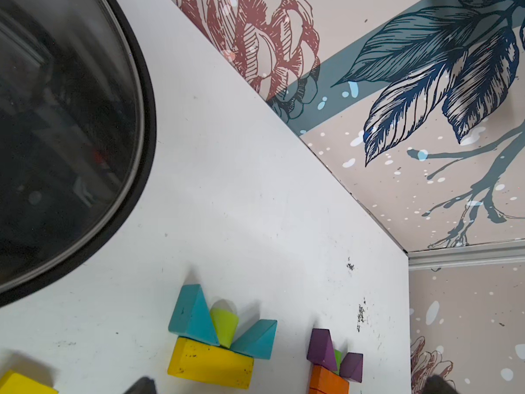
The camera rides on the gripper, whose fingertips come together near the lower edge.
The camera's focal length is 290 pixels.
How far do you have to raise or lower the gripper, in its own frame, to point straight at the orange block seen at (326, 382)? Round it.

Down by 29cm.

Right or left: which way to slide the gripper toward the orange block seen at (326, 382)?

Right.

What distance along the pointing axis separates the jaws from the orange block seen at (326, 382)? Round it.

Roughly 22cm.

